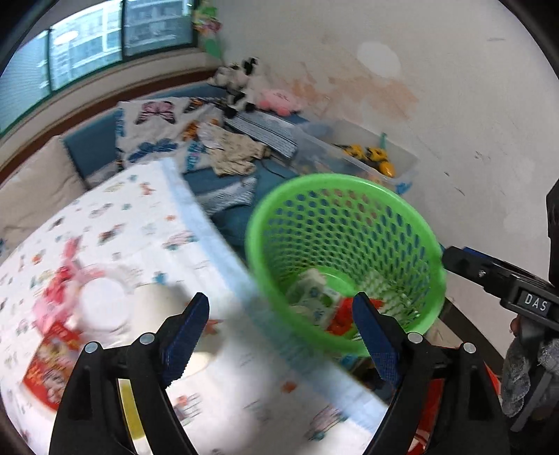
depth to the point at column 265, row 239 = 10.6 in
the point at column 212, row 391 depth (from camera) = 6.5 in
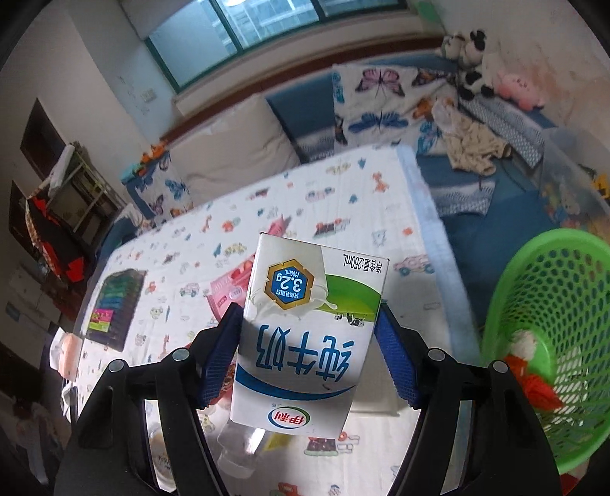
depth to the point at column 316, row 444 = 7.1 in
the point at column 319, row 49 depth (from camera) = 49.4 in
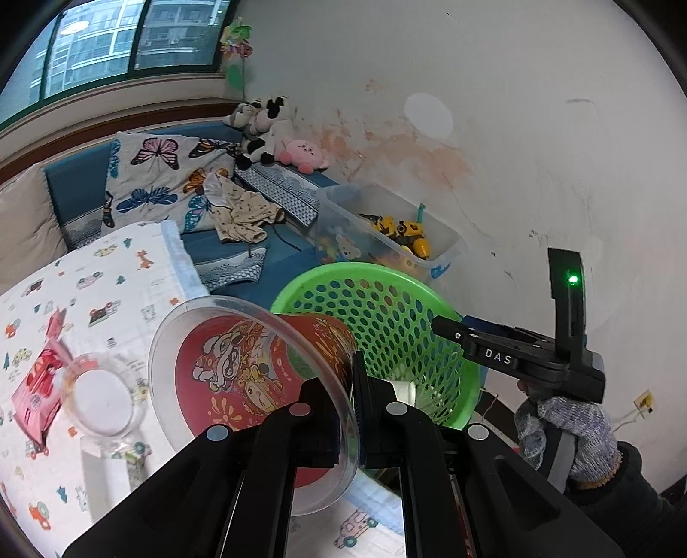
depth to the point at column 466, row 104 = 24.4 in
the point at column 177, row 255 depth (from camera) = 14.4 in
